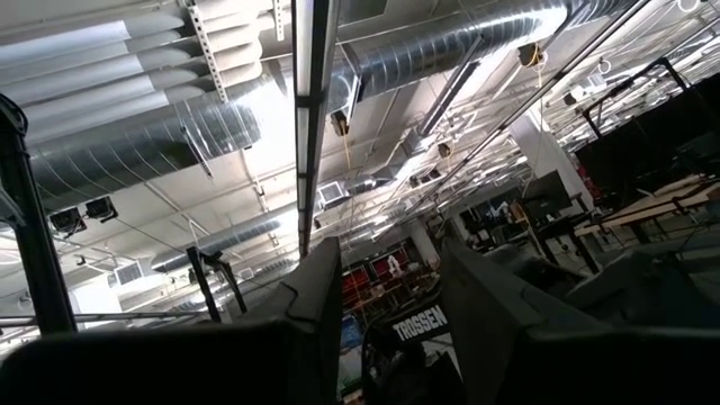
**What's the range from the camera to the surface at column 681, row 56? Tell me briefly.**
Its depth is about 14.4 feet.

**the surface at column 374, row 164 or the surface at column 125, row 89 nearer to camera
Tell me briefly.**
The surface at column 125, row 89 is nearer.

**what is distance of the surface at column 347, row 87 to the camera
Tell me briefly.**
Depth: 8.8 feet.

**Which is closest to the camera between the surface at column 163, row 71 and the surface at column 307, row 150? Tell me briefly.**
The nearer one is the surface at column 163, row 71.

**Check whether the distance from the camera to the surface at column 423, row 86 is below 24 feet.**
Yes

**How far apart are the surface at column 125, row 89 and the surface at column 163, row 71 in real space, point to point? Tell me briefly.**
Around 0.7 feet, point to point.

